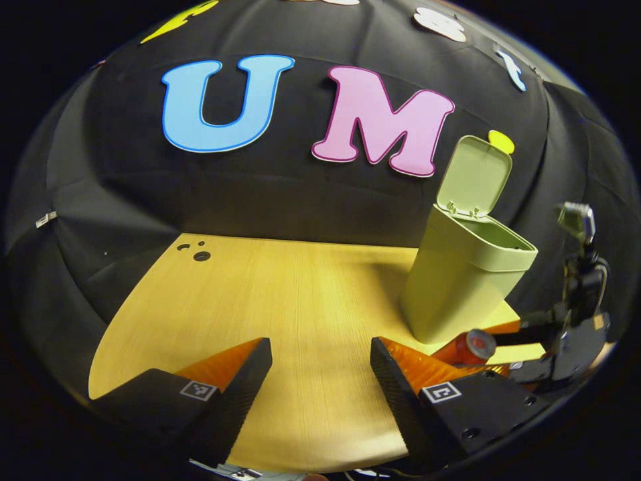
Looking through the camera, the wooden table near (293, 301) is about 46.1 centimetres away.
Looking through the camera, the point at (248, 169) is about 48.6 centimetres away.
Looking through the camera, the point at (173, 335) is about 30.2 centimetres away.
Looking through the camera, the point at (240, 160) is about 46.4 centimetres away.
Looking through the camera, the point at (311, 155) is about 47.9 centimetres away.
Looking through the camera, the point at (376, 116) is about 41.7 centimetres away.
